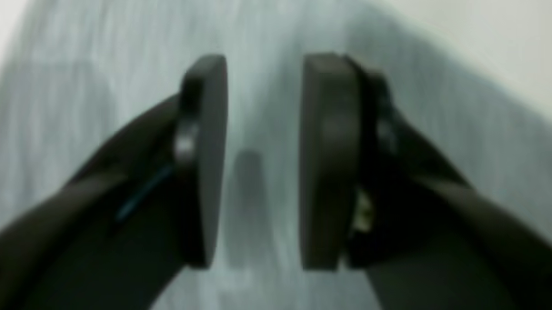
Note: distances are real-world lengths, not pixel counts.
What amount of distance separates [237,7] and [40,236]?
15.9cm

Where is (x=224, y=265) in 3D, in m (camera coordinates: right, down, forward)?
(-0.022, 0.046, 0.215)

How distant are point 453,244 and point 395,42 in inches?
7.03

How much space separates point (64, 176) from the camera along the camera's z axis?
7.51 inches

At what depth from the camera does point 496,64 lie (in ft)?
0.84

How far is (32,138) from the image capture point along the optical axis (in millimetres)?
186

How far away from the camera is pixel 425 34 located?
241 mm

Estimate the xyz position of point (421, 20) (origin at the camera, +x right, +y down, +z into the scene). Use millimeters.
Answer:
(72, -67, 239)

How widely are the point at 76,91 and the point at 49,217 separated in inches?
5.10

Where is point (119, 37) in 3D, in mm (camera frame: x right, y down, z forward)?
(-62, -47, 193)

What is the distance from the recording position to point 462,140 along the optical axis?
0.25m

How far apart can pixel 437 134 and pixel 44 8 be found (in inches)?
7.32

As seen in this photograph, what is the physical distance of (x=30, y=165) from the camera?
0.19m

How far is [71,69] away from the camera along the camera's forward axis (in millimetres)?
188

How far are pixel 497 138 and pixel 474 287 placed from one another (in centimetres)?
21.4

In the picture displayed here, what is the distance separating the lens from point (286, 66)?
0.22m

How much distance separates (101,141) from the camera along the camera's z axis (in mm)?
194
